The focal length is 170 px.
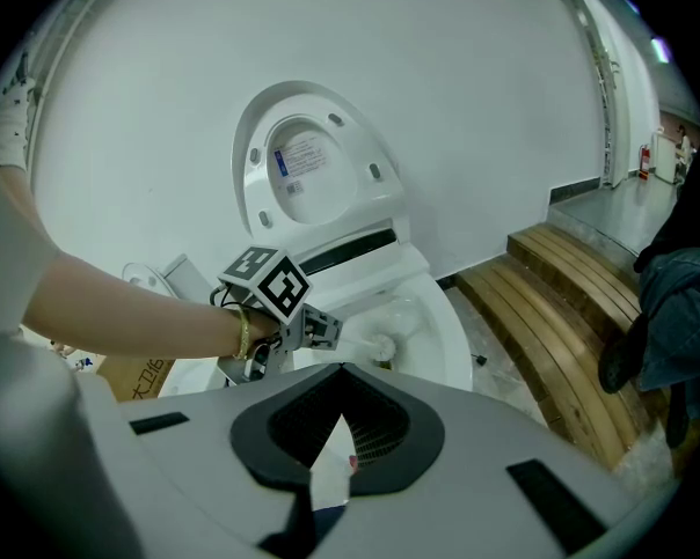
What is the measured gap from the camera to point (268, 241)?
409 millimetres

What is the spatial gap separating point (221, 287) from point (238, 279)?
0.112 feet

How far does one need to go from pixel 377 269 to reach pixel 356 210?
16.4 cm

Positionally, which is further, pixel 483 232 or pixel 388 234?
pixel 483 232

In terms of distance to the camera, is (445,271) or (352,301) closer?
(352,301)

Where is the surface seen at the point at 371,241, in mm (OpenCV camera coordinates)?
(58, -102, 461)

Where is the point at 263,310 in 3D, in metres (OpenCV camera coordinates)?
(-0.103, 0.037, 0.193)

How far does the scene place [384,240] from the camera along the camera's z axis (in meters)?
0.459

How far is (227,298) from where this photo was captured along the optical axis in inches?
7.52

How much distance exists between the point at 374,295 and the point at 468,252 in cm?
60.6

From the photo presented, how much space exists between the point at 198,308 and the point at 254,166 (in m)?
0.405

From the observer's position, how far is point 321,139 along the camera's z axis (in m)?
0.411

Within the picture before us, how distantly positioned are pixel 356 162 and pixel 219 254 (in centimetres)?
66.2

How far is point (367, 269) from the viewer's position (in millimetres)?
467

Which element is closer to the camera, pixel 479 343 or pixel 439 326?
pixel 439 326

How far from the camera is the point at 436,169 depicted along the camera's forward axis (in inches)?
22.11

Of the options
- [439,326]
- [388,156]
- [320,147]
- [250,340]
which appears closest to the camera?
[250,340]

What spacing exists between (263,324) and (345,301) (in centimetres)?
29.1

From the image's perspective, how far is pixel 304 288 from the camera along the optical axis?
0.694 ft

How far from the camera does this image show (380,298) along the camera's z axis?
1.727 feet

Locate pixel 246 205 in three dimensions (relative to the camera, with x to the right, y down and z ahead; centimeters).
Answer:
(-26.7, -19.3, 39.2)

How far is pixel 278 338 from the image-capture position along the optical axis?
0.650 feet

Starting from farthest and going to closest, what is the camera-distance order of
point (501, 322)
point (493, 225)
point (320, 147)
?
point (493, 225), point (501, 322), point (320, 147)
